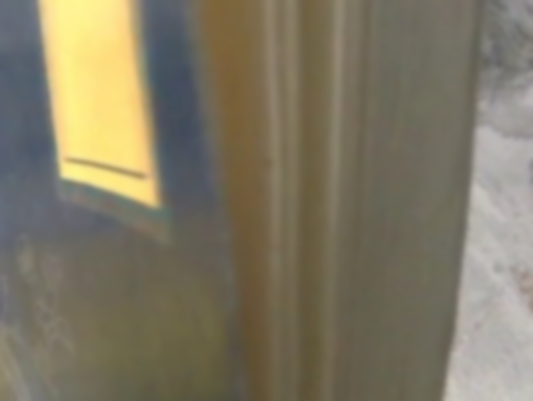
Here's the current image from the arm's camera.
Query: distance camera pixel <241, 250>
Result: 50 mm
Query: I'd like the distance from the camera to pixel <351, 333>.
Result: 48 mm
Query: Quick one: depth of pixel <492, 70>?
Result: 409 mm
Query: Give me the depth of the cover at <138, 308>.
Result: 65 mm
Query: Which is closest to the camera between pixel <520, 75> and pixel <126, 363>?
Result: Pixel <126, 363>
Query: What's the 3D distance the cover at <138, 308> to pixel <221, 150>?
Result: 23 mm
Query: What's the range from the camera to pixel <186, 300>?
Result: 57 mm
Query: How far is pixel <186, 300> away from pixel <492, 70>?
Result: 387 mm
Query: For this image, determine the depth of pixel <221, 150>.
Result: 51 mm
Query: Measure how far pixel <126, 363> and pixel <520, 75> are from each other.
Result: 364 mm
